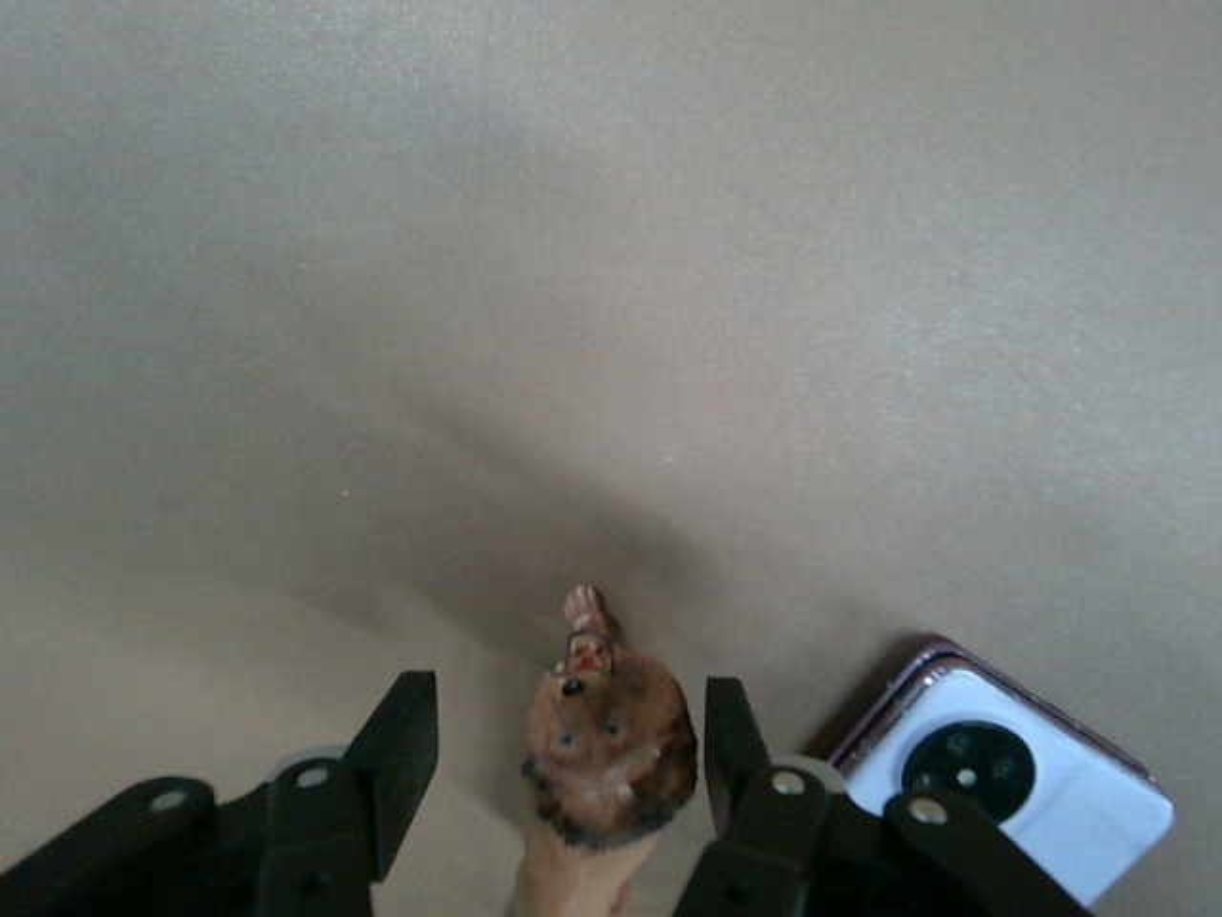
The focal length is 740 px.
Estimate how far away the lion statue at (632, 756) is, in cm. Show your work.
True size ≈ 3.0 cm
Opposite edges: (525, 748), (698, 761)
Size in pixels = √((698 - 525)² + (761 - 748)²) = 173 px
Depth = focal length · true size / size in pixels = 740 · 3.0 / 173 = 12.8 cm
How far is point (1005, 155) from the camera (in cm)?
15.7
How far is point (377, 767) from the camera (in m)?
0.121
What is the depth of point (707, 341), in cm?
17.1
